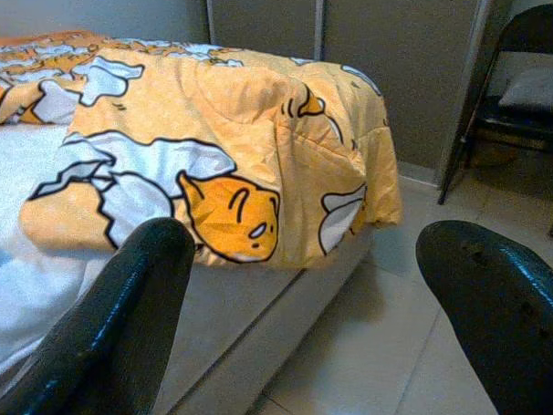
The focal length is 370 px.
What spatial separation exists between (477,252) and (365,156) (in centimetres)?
77.7

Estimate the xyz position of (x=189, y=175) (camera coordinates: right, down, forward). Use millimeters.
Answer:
(-115, -42, 492)

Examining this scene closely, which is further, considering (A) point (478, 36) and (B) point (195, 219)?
(A) point (478, 36)

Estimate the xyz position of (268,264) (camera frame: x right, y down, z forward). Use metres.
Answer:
(-0.011, 0.076, 0.500)

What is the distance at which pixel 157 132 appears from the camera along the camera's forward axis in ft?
1.712

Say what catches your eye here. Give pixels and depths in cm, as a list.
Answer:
- blanket [216, 142]: 53.2 cm

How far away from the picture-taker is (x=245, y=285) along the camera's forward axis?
1.996 feet

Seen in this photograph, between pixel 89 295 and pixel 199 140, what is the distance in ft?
1.552

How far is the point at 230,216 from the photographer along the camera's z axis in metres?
0.490

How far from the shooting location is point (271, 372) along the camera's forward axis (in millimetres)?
806

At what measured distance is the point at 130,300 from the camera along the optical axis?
0.065 metres

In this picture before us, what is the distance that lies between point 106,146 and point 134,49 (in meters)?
0.743

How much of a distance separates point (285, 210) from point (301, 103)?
17.4 centimetres

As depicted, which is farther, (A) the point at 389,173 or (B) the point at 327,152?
(A) the point at 389,173

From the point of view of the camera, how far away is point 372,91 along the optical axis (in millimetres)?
872

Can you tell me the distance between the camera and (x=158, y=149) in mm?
500

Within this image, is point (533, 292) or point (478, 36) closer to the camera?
point (533, 292)

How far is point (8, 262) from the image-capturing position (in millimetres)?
369
